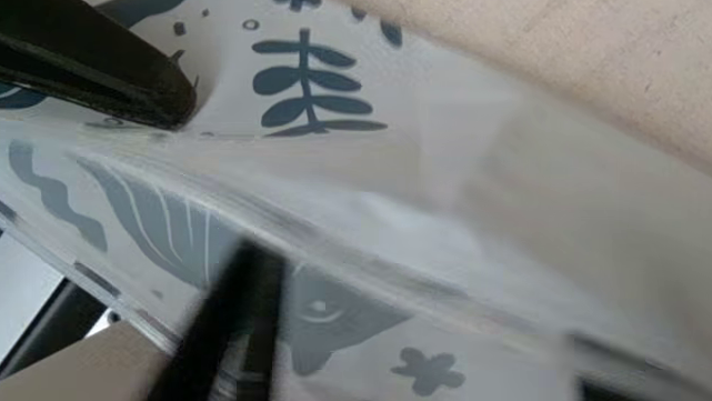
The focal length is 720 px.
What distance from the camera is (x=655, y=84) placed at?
16.1 centimetres

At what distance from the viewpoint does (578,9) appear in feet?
0.55

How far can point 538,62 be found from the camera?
17.0cm

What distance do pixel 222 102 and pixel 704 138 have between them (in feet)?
0.35

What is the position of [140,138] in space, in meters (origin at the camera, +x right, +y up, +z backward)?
(-0.043, 0.012, -0.146)

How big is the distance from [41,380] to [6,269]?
0.502 feet

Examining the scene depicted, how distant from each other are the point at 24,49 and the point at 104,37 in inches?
0.60

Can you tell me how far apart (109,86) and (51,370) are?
0.846ft

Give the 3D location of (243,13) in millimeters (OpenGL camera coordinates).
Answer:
(-25, 42, -167)

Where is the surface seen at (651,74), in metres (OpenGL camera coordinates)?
(0.066, 0.028, -0.161)

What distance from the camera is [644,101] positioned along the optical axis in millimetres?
162

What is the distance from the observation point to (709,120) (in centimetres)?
15.9

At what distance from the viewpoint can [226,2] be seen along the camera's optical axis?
0.551 feet

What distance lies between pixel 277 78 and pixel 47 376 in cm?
26.1

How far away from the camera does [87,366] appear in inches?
14.67

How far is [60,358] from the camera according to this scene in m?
0.36

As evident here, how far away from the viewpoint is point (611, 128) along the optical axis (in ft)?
0.53
